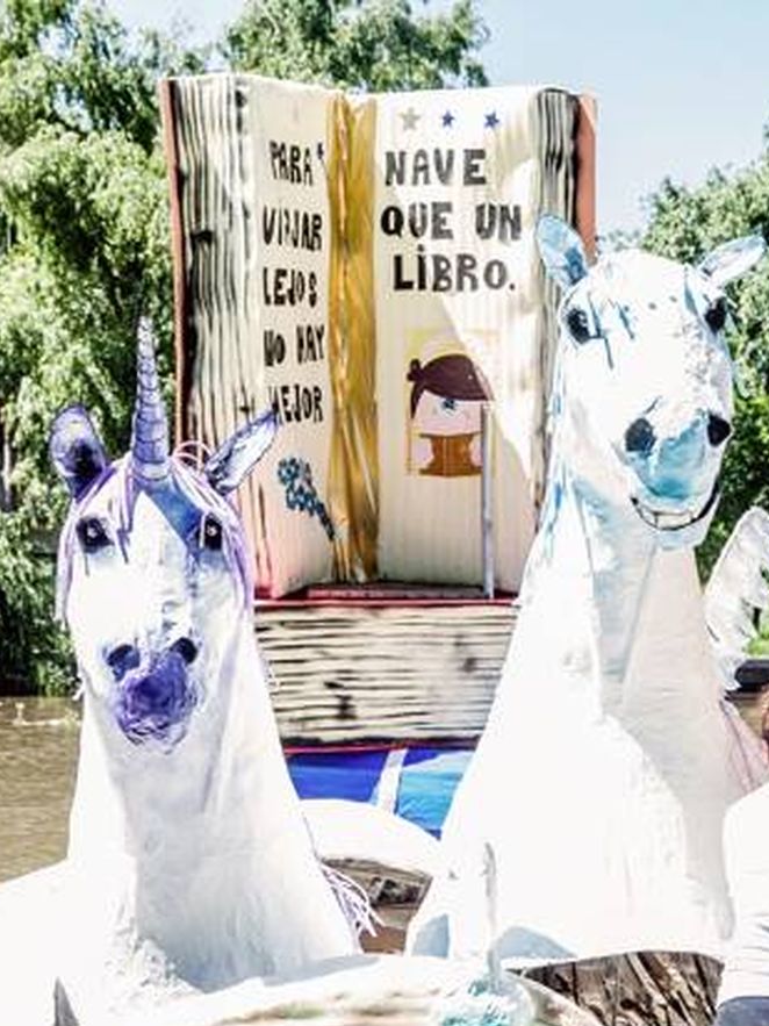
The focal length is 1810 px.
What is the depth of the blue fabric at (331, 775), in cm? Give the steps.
Opposite edges: (286, 759), (387, 756)
Physical size: about 28.6 cm
Size in pixels = sqrt((387 - 286)^2 + (759 - 756)^2) = 101 px
Distance = focal length * physical size / size in pixels = 1810 * 28.6 / 101 = 512.5 cm
